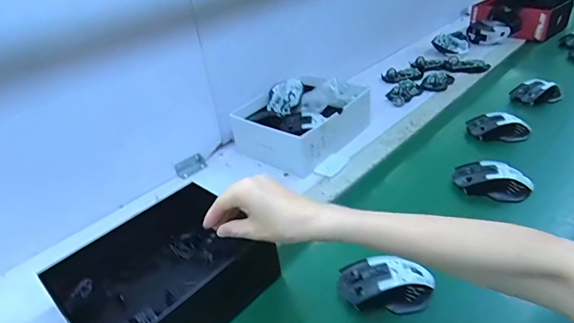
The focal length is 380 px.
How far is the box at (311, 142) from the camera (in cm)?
79.2
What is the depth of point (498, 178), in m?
0.576
